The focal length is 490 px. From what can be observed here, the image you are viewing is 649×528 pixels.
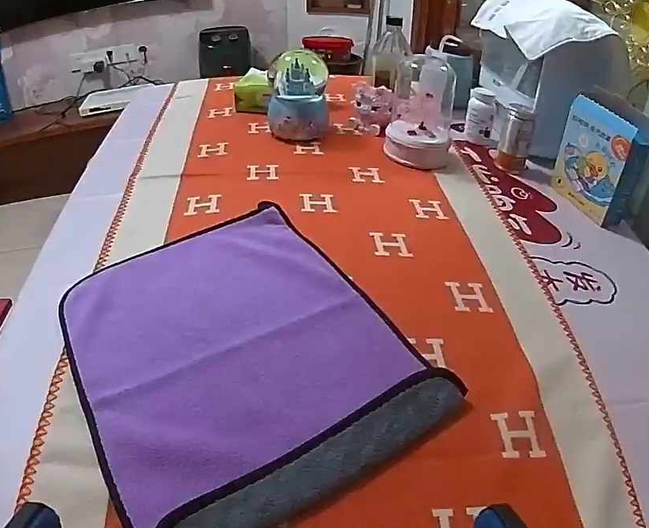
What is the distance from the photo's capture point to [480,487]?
343 mm

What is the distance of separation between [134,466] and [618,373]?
485 millimetres

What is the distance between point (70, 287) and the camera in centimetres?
49.9

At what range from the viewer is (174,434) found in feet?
1.172

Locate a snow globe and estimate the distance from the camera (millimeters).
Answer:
(298, 97), 768 millimeters

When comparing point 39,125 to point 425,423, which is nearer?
point 425,423

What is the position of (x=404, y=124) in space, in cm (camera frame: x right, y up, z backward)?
(13.0, 22.6, -76.1)

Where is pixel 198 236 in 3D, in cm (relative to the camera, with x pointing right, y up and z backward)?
(-14.8, 3.5, -56.9)

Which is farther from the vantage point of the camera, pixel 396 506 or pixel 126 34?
pixel 126 34

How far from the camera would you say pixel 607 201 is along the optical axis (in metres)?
0.667

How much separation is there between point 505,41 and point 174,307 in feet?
2.517

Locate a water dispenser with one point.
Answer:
(551, 69)

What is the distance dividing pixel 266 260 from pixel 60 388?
0.255 m

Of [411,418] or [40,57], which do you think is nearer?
[411,418]

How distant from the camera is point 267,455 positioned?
1.144 ft

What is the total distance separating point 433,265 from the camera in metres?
0.559

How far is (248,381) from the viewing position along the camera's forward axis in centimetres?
40.6

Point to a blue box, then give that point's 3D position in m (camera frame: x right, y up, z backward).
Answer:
(603,157), at (0.424, 0.182, -0.651)

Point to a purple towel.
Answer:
(233,356)

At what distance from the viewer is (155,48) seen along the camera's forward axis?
213.9 cm

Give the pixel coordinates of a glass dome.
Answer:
(420, 117)

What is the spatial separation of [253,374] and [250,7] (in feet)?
7.059
